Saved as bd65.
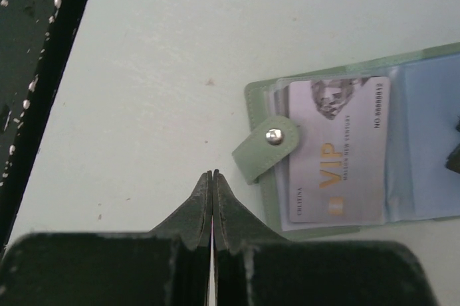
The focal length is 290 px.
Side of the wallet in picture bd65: right.
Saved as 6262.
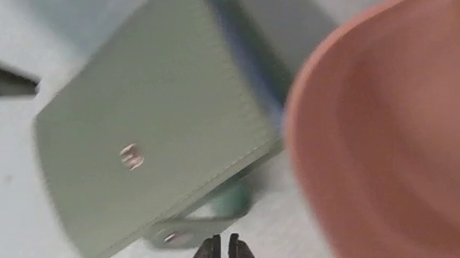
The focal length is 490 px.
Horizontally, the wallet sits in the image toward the left.
